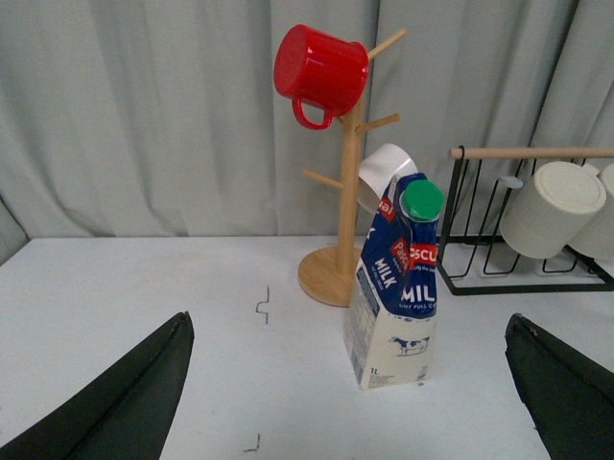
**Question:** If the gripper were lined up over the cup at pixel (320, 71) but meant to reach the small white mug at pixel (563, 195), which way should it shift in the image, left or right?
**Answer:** right

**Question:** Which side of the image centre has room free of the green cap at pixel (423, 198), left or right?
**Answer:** left

